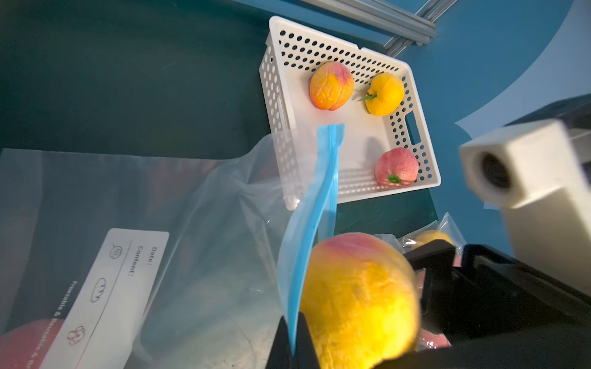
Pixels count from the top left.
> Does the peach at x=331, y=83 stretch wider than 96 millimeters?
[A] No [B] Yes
[A] No
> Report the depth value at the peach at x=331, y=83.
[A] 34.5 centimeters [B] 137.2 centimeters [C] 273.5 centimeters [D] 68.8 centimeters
[A] 34.5 centimeters
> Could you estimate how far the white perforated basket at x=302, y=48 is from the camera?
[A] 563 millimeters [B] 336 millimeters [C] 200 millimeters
[B] 336 millimeters
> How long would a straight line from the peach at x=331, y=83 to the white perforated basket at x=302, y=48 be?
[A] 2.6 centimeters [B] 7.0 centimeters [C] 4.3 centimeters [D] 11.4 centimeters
[B] 7.0 centimeters
